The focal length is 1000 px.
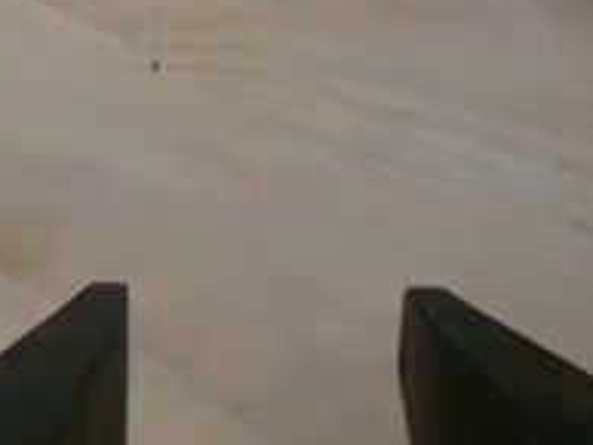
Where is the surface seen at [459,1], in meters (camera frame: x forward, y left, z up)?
(0.173, -0.027, 0.038)

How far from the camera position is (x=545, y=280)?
163 mm

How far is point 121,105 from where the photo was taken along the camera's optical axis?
0.185 meters

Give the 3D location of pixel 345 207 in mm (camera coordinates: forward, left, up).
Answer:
(172, -8, 3)

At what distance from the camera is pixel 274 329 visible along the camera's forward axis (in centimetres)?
17.1

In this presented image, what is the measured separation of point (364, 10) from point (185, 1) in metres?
0.034

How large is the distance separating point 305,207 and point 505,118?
36mm

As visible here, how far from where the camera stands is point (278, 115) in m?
0.177

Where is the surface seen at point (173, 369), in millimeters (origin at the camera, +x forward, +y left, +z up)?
(174, 22, -25)

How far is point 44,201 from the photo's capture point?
18.5 cm

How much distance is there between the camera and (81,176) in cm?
18.4

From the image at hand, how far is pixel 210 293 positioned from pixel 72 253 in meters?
0.028

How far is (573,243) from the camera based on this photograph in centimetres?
16.2

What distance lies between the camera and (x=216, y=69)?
181 millimetres

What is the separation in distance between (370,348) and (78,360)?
0.296 feet

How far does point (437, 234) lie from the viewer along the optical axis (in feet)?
0.549
